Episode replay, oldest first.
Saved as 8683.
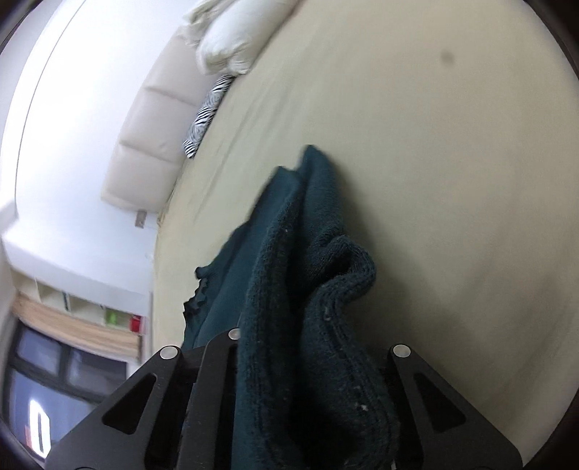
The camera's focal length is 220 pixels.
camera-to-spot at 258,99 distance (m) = 0.449
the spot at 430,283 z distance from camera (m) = 0.094
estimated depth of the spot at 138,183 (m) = 1.281
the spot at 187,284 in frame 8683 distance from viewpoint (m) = 0.414
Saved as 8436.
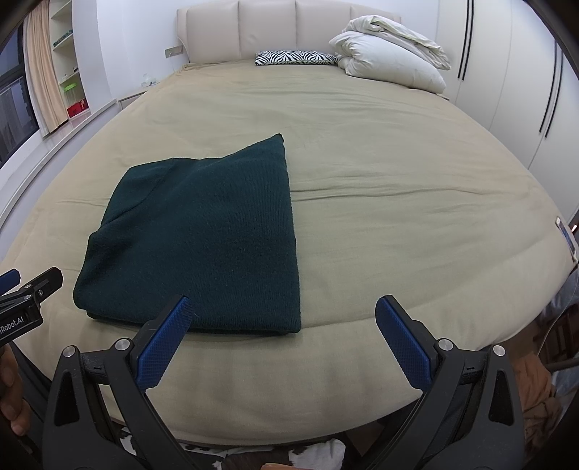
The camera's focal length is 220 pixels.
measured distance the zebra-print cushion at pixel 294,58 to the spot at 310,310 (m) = 1.406
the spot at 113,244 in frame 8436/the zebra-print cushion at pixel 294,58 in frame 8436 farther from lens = zebra-print cushion at pixel 294,58 in frame 8436
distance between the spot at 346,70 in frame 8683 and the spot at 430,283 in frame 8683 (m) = 0.248
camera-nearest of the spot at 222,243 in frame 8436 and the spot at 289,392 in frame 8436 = spot at 289,392 in frame 8436
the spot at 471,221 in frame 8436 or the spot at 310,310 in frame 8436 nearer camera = spot at 310,310 in frame 8436
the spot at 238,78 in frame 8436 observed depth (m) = 0.779
